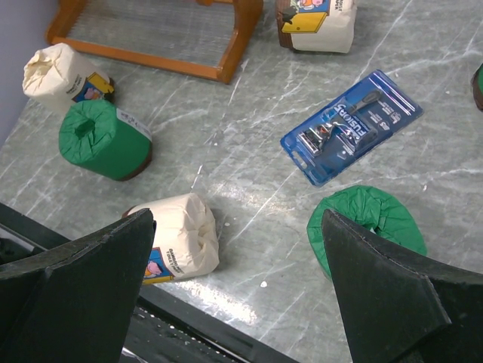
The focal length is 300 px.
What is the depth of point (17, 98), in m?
0.705
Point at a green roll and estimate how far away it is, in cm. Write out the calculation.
Location: (103, 140)
Edges: (94, 172), (119, 110)
Span in pixels = √((119 − 94)² + (172 − 110)²) = 67 px
Real span ≈ 10.9 cm
Distance from the camera = focal length × real span ÷ span in pixels = 300 × 10.9 ÷ 67 = 48.8 cm
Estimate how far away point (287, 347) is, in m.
0.399
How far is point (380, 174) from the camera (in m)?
0.430
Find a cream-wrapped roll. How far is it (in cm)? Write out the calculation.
Location: (185, 246)
Edges: (165, 199), (183, 277)
Span in pixels = √((183 − 165)² + (277 − 199)²) = 80 px
Real span ≈ 10.8 cm
Distance from the camera = focal length × real span ÷ span in pixels = 300 × 10.8 ÷ 80 = 40.5 cm
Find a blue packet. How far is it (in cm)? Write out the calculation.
Location: (373, 110)
Edges: (297, 165), (400, 91)
Span in pixels = √((400 − 297)² + (165 − 91)²) = 127 px
Real span ≈ 19.5 cm
Distance from the camera = focal length × real span ÷ span in pixels = 300 × 19.5 ÷ 127 = 46.1 cm
